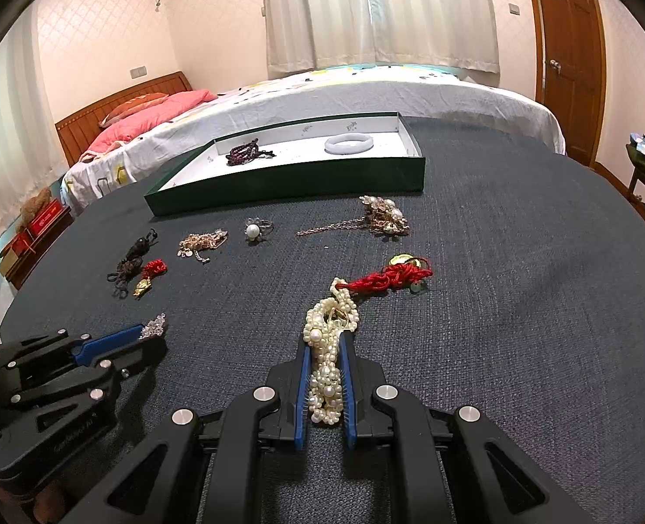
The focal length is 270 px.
[request] Give the 3D distance separating the point at (124,129) and the point at (401,261). In centimeters, please. Digits only.
[reply] 145.9
[request] What's the depth to the point at (255,265), in centimeters? Digits only.
[reply] 19.4
[request] Find which of the point at (481,94) and the point at (190,238) lies farther from the camera.
[reply] point at (481,94)
[request] Is the point at (128,332) more than 6.6 cm from where the picture was taken?
[reply] Yes.
[request] In this image, is the point at (124,129) over 38 cm away from the camera?
[reply] Yes.
[request] What's the camera depth reading for the point at (340,479), in centimeters? Digits only.
[reply] 8.3
[request] I'm checking: the point at (401,261) further than 29 cm from the camera?
[reply] No.
